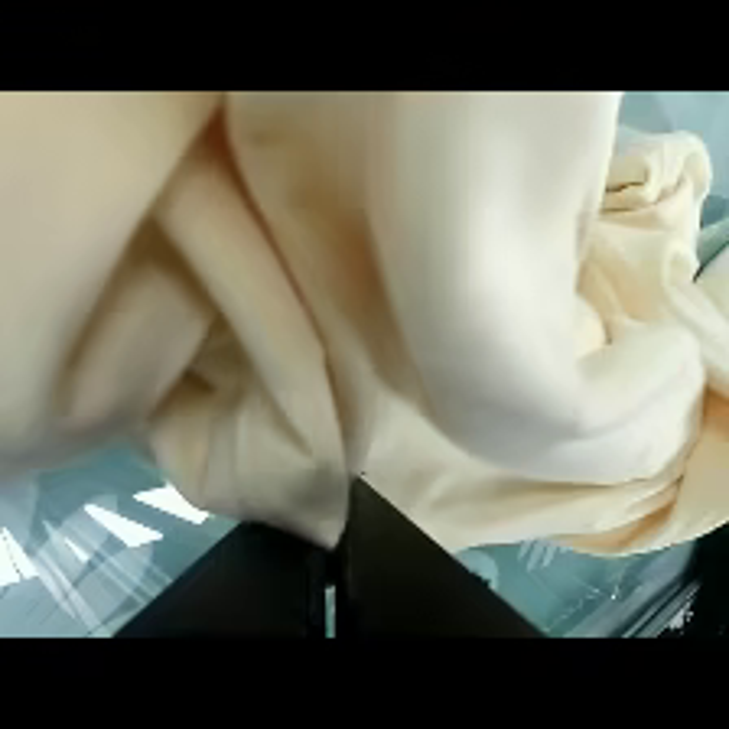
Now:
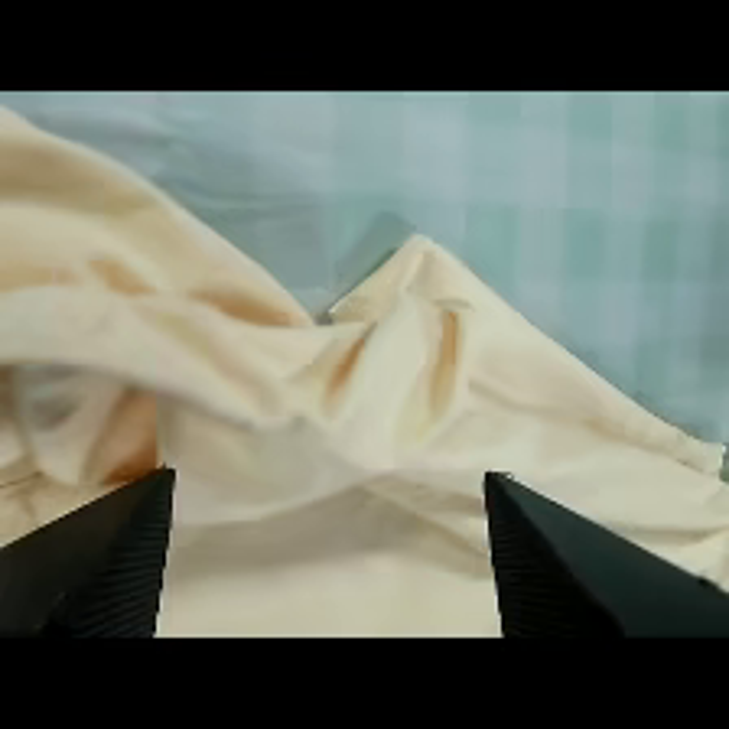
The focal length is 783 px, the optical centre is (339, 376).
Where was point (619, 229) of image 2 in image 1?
out of view
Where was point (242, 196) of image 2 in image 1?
out of view
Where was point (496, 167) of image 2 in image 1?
out of view
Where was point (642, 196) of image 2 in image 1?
out of view
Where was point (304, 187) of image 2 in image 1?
out of view
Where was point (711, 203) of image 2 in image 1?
out of view
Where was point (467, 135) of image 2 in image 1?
out of view
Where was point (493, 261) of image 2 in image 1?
out of view
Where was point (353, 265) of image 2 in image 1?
out of view
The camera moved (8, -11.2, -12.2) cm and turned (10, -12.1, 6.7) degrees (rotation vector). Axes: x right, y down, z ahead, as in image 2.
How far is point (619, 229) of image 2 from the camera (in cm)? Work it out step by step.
In image 1: out of view, so can't triangulate
Depth: about 45.4 cm
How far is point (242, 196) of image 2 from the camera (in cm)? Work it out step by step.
In image 1: out of view, so can't triangulate
Depth: about 29.7 cm
